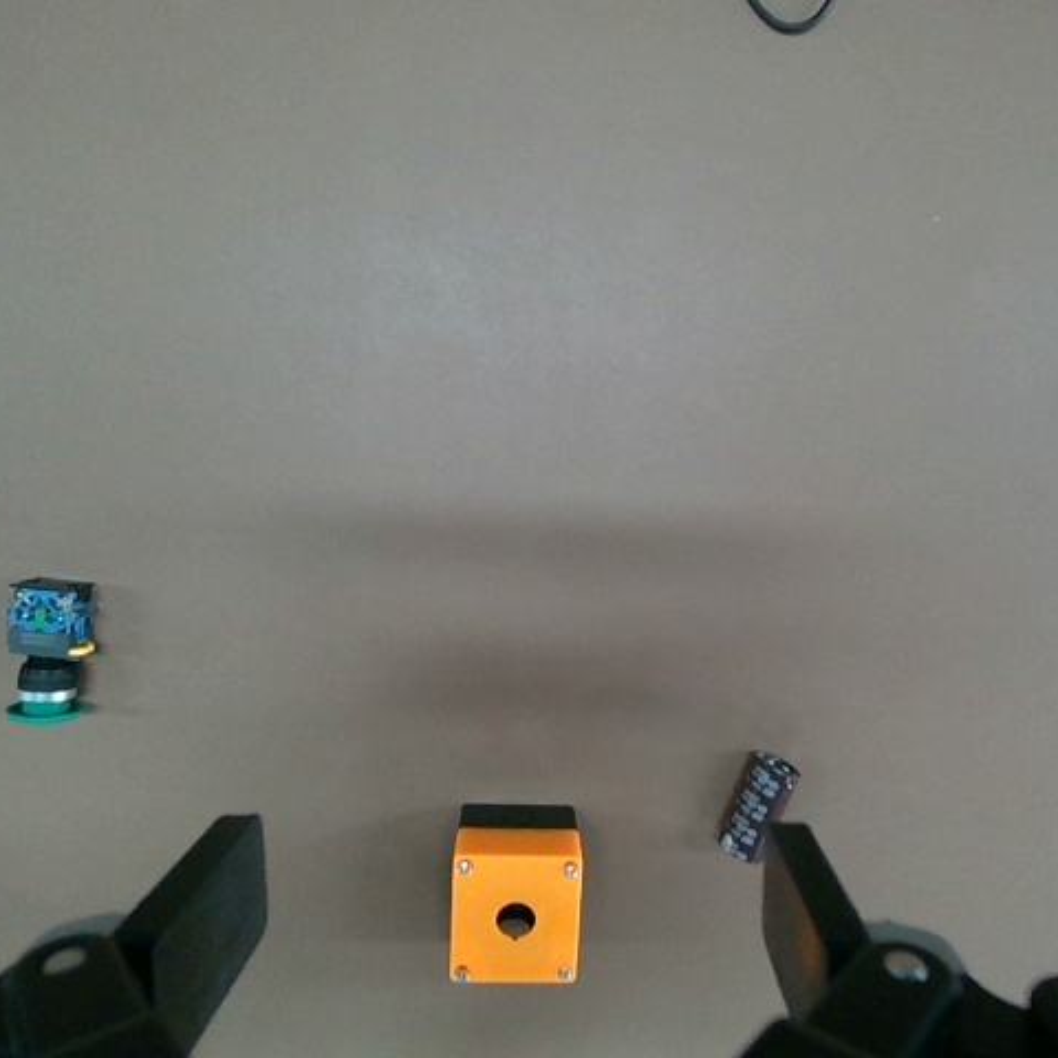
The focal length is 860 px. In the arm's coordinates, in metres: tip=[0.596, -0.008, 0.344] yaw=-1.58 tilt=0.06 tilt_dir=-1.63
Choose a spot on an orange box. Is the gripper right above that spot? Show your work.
Orange box: at (516, 865)
Where the gripper would land: (519, 564)
Offset right in the picture: about -0.005 m
Offset up in the picture: about -0.160 m
Picture right, in the arm's axes = (cos(yaw), sin(yaw)) = (cos(-1.58), sin(-1.58)) = (-0.009, -1.000)
Picture up, in the arm's axes = (-sin(yaw), cos(yaw)) = (1.000, -0.009)
Move = offset right * picture right + offset up * picture up = -0.005 * (-0.009, -1.000) + (-0.160) * (1.000, -0.009) = (-0.160, 0.006) m
Target = tip + move = (0.596, -0.008) + (-0.160, 0.006) = (0.436, -0.002) m
Distance to move = sqrt((-0.160)^2 + 0.006^2) = 0.160 m
Lined up (within 0.02 m)? 0.160 >= 0.02, so no
